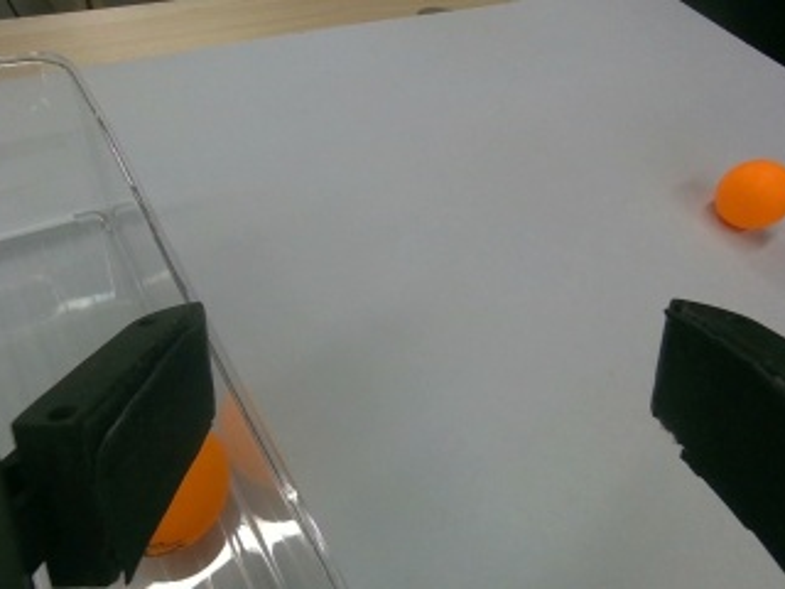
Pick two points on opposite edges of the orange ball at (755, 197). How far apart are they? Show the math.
True span ≈ 3.9 cm
Edges: (755, 160), (755, 229)
Span in pixels = 229 - 160 = 69 px
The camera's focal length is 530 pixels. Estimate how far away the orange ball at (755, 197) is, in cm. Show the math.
Distance from the camera = focal length · true span / span in pixels = 530 · 3.9 / 69 = 30.0 cm
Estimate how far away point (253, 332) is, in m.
0.219
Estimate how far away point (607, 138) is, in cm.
35.4
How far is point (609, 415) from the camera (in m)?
0.227
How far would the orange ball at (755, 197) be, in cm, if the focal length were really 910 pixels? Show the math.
Distance from the camera = focal length · true span / span in pixels = 910 · 3.9 / 69 = 51.4 cm
